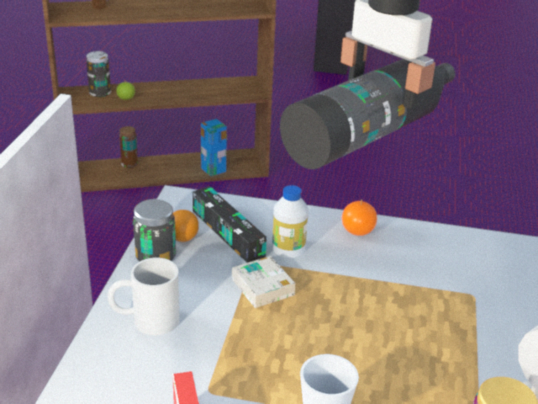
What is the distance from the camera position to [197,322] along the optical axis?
1.24 m

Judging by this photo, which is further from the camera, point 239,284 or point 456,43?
point 456,43

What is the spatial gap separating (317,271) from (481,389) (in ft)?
1.50

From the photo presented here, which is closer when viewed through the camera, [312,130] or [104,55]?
[312,130]

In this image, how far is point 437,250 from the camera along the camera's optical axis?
1421 millimetres

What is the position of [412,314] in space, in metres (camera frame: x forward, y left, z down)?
(1.272, -0.226, 0.177)

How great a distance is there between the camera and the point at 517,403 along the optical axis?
927 mm

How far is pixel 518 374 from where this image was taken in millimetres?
1169

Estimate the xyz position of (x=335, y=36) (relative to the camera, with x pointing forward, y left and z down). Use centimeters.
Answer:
(373.5, -31.0, -76.5)

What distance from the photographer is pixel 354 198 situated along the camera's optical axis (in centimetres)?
290.6

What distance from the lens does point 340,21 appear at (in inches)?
145.39

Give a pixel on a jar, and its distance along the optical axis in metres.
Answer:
(154,231), 1.305 metres

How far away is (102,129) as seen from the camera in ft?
10.75

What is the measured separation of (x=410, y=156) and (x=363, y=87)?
2167 mm

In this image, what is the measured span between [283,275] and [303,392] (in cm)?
29.6

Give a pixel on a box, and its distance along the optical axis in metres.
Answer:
(229,225), 1.384 metres

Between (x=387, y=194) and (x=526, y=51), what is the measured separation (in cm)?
169.3

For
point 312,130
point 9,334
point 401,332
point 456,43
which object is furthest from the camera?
point 456,43

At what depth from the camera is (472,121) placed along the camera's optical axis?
3461mm
